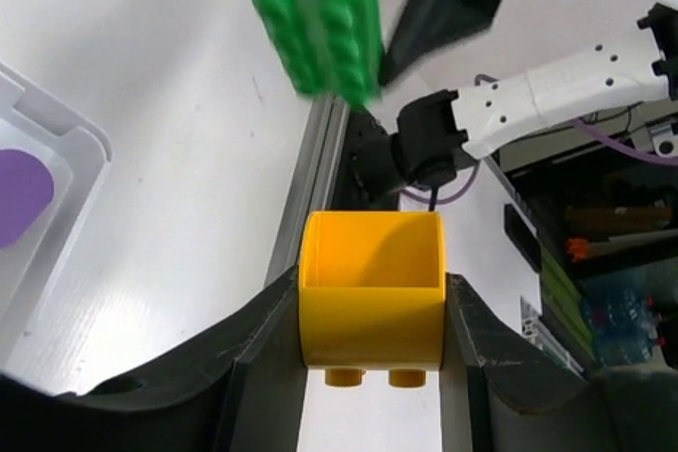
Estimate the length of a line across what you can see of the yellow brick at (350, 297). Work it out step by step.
Physical size ~ 3.2 cm
Endpoints: (297, 297), (445, 299)
Size in the image = sqrt((445 - 297)**2 + (299 - 297)**2) = 148 px
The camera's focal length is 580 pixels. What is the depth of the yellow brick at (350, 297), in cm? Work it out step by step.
Distance = focal length * physical size / size in the image = 580 * 3.2 / 148 = 12.5 cm
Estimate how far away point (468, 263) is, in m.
0.869
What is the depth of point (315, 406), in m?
0.063
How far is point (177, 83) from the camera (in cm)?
48.2
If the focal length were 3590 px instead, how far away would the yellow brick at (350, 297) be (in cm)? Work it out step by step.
Distance = focal length * physical size / size in the image = 3590 * 3.2 / 148 = 77.6 cm
